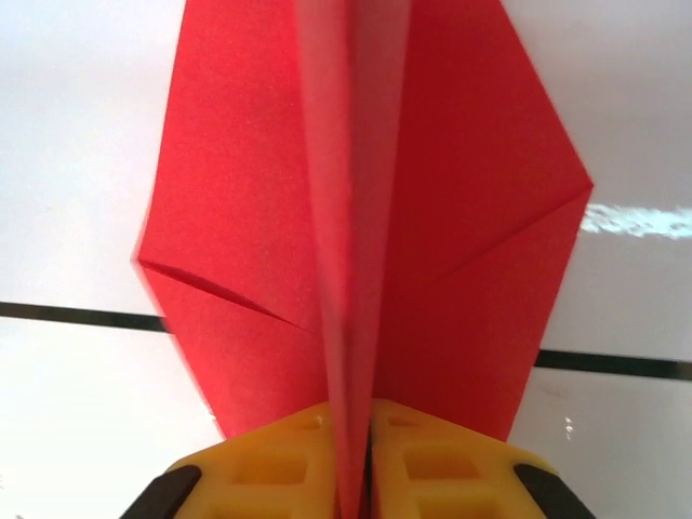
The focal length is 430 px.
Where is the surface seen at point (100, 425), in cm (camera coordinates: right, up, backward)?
(-6.4, -4.2, -11.0)

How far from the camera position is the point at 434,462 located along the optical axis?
2.77 inches

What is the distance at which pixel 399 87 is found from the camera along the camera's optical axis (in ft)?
0.264

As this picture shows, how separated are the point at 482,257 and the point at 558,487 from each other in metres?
0.040

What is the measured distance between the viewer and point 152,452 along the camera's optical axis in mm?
108

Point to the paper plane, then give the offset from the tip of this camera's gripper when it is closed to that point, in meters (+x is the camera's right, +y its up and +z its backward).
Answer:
[465, 238], offset (0.021, 0.039, 0.011)

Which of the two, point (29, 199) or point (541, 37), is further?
point (29, 199)

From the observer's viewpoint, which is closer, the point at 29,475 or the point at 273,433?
the point at 273,433

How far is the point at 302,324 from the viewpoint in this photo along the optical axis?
0.092 m

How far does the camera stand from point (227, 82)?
0.288 ft

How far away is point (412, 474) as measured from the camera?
0.219 feet

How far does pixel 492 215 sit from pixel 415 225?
15mm

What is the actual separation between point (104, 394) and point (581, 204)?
11.7 centimetres

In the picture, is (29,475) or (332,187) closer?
(332,187)

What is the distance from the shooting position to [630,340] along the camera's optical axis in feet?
0.264

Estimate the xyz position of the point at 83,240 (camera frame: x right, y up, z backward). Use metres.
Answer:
(-0.063, 0.006, -0.102)

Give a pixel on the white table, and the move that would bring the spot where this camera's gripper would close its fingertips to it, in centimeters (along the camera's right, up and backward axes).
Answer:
[87, 108], offset (-6.1, 7.0, -0.3)

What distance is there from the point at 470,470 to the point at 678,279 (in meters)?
0.052

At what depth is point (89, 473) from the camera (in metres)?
0.113
